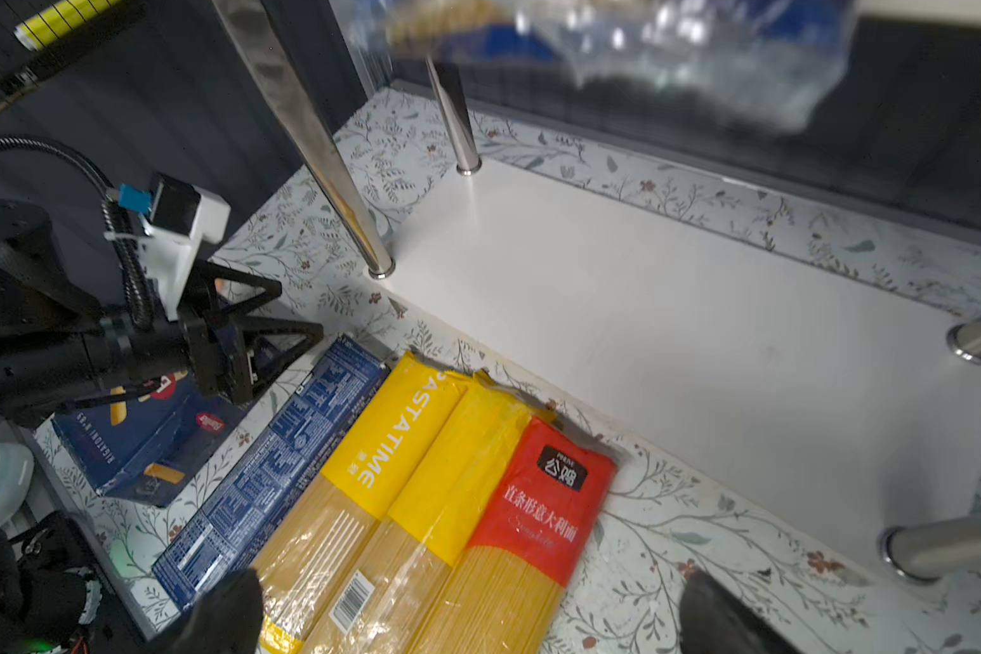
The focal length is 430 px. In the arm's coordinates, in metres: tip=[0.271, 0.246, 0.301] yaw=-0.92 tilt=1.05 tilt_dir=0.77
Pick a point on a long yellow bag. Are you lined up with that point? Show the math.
Long yellow bag: pixel (311, 550)
Spot straight below the gripper: (546, 634)
Error right in the image ≈ -0.199 m
Error up in the image ≈ 0.057 m
Image right, in the arm's axes = (cos(yaw), sin(yaw)) = (cos(-0.92), sin(-0.92)) = (0.606, -0.796)
Image up, in the arm's axes = (-sin(yaw), cos(yaw)) = (0.796, 0.606)
Move = error right × image right + error up × image up = -0.199 × (0.606, -0.796) + 0.057 × (0.796, 0.606) = (-0.075, 0.193) m
Target = tip + move = (0.271, 0.246) + (-0.075, 0.193) = (0.196, 0.439) m
Length of the move = √((-0.075)² + 0.193²) = 0.207 m
Lined up (within 0.02 m)? 0.207 ≥ 0.02, so no
